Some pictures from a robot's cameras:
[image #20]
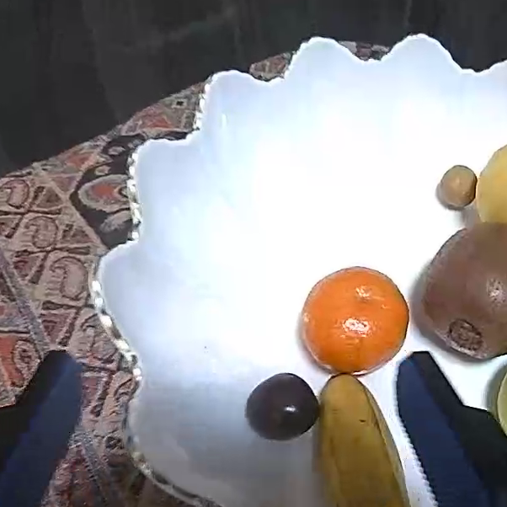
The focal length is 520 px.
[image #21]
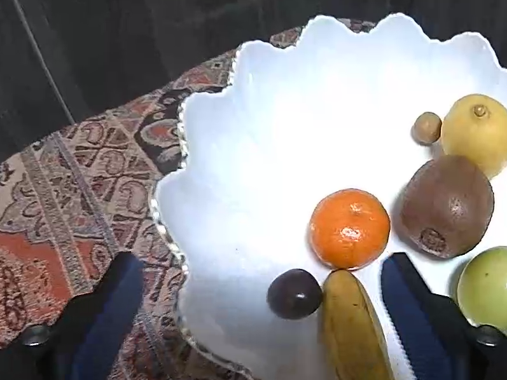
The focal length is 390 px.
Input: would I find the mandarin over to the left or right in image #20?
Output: right
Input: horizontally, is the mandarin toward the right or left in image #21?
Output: right
